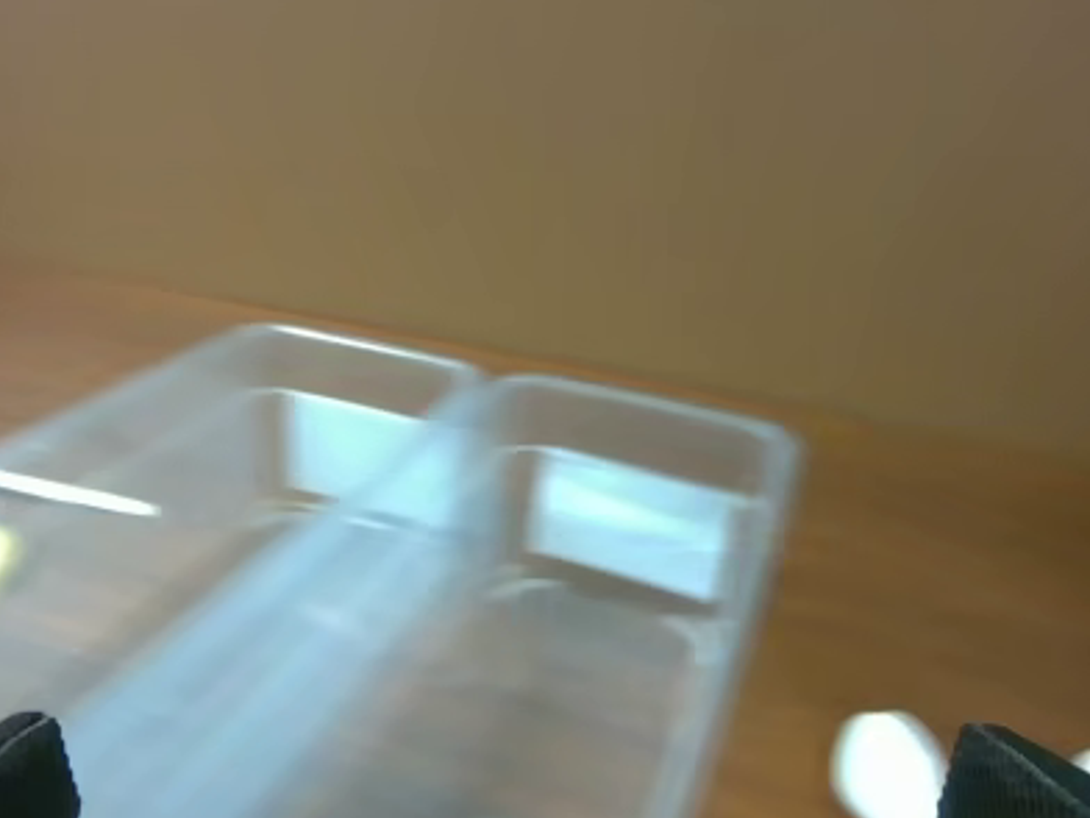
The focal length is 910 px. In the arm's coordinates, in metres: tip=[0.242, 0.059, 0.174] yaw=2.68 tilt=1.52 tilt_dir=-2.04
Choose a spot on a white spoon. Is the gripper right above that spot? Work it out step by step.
White spoon: pixel (885, 755)
Where the gripper would land: below the picture
Gap right in the picture: about 0.153 m
Gap up in the picture: about 0.175 m
Picture right, in the arm's axes = (cos(yaw), sin(yaw)) = (cos(2.68), sin(2.68)) = (-0.895, 0.445)
Picture up, in the arm's axes = (-sin(yaw), cos(yaw)) = (-0.445, -0.895)
Move = gap right * picture right + gap up * picture up = 0.153 * (-0.895, 0.445) + 0.175 * (-0.445, -0.895) = (-0.215, -0.089) m
Goal = tip + move = (0.242, 0.059) + (-0.215, -0.089) = (0.027, -0.030) m
Distance to move = sqrt((-0.215)^2 + (-0.089)^2) = 0.233 m
Lined up (within 0.02 m)? 0.233 >= 0.02, so no
